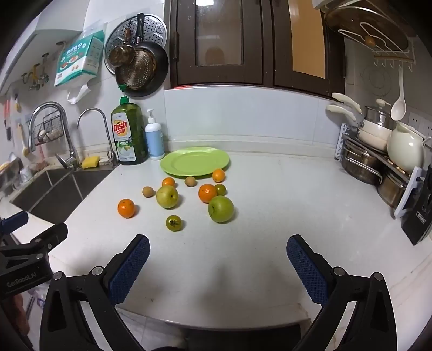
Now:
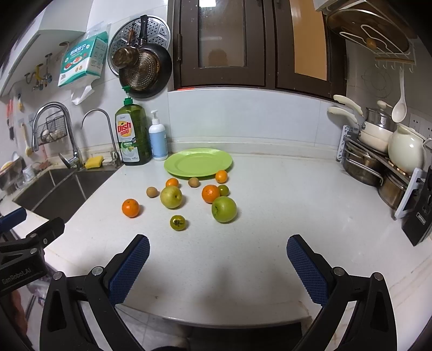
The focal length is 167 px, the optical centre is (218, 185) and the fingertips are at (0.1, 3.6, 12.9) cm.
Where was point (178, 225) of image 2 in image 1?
[173, 225]
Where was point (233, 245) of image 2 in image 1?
[230, 246]
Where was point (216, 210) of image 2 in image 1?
[213, 209]
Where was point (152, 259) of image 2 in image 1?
[147, 261]
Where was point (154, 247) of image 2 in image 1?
[151, 247]
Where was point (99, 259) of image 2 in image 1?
[94, 260]
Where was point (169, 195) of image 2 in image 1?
[165, 195]
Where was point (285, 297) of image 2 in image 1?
[283, 299]
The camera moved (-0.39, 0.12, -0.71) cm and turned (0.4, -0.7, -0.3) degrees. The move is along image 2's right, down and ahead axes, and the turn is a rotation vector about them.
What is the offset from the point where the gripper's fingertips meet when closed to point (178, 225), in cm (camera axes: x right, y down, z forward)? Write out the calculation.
Match in image 1: (173, 225)
Lens distortion: small
With the camera's turn undone = (173, 225) rotated by (-0.4, 0.7, 0.3) degrees = (175, 226)
Parallax in x = 175 - 178 = -3 px, too small to triangulate
Depth ~ 29.2 cm
Right of the camera ~ -7.3 cm
Down from the camera ~ 7.2 cm
From the fingertips = (right, down, depth) - fingertips = (-7.3, 7.2, 29.2) - (0.1, 3.6, 12.9) = (-7.4, 3.6, 16.3) cm
Between the fingers? no
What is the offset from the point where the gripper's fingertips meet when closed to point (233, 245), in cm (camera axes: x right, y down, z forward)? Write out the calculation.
Match in image 1: (230, 246)
Lens distortion: small
With the camera's turn undone = (230, 246) rotated by (-0.4, 0.7, 0.3) degrees = (232, 247)
Parallax in y = 247 - 245 = 2 px, too small to triangulate
Depth ~ 27.5 cm
Right of the camera ~ 2.7 cm
Down from the camera ~ 10.4 cm
From the fingertips = (right, down, depth) - fingertips = (2.7, 10.4, 27.5) - (0.1, 3.6, 12.9) = (2.6, 6.8, 14.6) cm
Between the fingers? no
